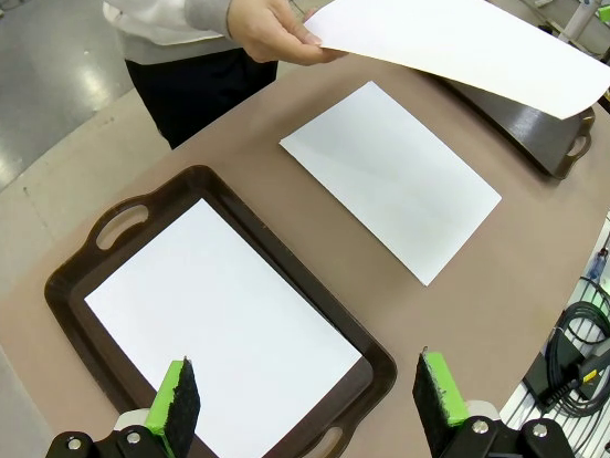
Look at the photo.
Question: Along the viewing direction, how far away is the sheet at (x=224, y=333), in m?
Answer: ~0.467 metres.

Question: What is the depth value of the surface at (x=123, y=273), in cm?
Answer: ~48.3 centimetres.

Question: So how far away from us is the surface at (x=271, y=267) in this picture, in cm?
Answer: ~50.6 centimetres.

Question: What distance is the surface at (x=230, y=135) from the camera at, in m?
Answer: ~0.588 metres.

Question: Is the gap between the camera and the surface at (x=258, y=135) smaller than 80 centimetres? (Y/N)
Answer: Y.

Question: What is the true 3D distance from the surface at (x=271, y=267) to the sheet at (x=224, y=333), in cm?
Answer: ~10.3 centimetres.

